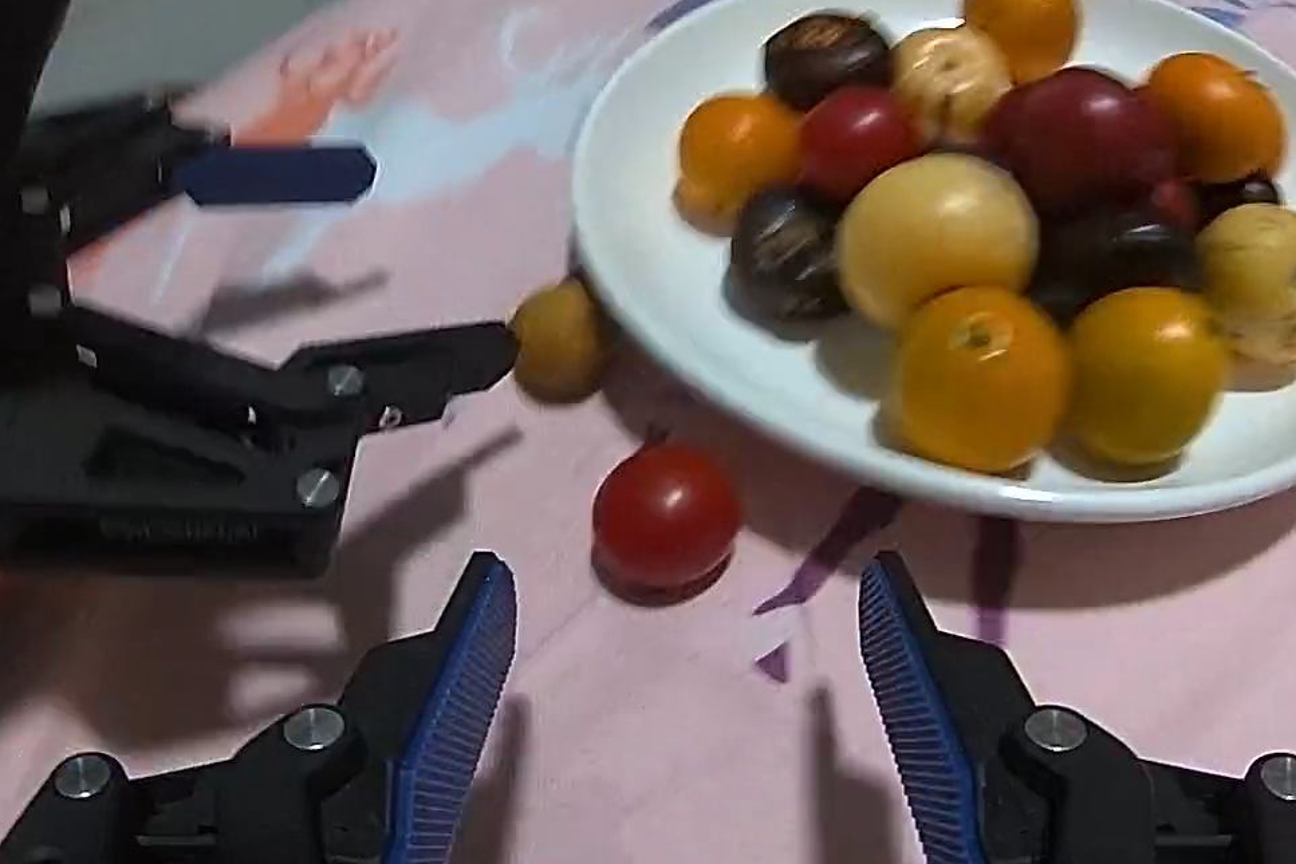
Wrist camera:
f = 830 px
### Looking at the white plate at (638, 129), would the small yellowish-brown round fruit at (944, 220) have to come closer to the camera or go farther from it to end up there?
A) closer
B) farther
B

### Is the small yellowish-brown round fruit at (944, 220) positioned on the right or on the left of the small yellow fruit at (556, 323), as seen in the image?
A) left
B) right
B

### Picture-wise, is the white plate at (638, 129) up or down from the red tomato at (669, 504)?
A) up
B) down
A

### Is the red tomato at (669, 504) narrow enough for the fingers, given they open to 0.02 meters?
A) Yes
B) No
B

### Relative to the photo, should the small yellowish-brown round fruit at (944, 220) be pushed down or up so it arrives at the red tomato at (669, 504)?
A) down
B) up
A

